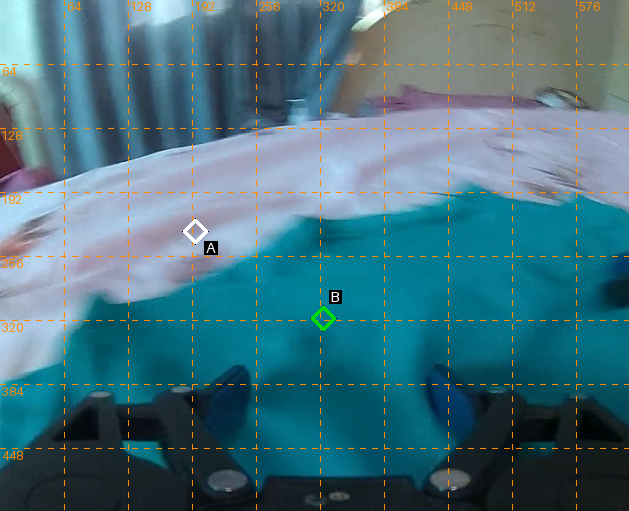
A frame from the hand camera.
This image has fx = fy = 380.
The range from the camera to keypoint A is twenty-seven centimetres.
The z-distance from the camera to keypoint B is twenty centimetres.
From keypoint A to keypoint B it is thirteen centimetres.
